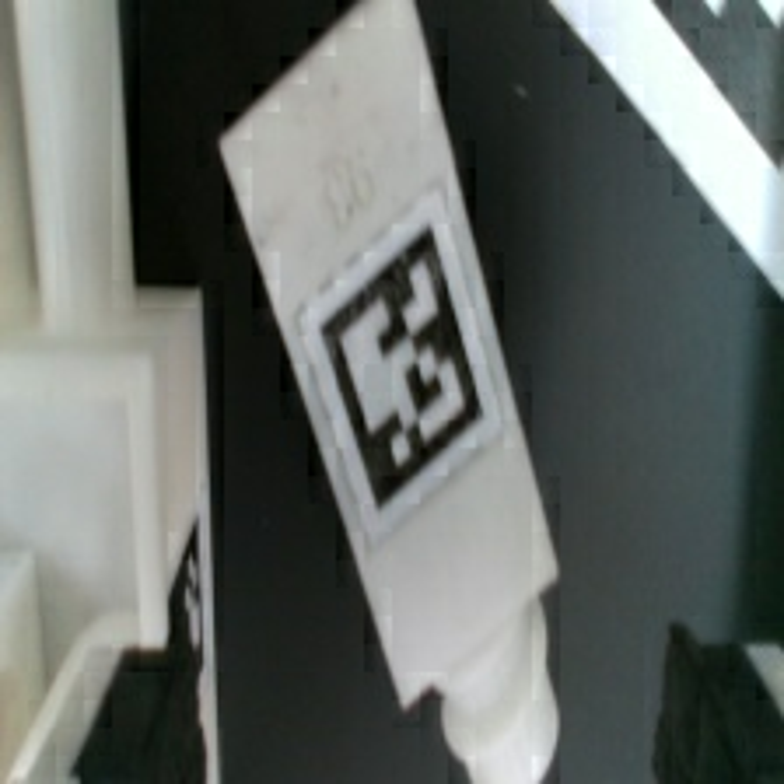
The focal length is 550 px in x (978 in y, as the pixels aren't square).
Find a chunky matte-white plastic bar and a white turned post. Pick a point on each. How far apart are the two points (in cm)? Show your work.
Chunky matte-white plastic bar: pixel (348, 190), depth ≈ 8.2 cm
White turned post: pixel (68, 50), depth ≈ 9.4 cm
Gap in the image plane ≈ 5.1 cm
Depth gap = 9.4 - 8.2 = 1.2 cm
Straight-line distance = sqrt(gap in the image plane^2 + depth gap^2) = sqrt(5.1^2 + 1.2^2) = 5.2 cm
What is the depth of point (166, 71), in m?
0.106
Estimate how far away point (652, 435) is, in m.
0.126
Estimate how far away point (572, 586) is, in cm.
13.1
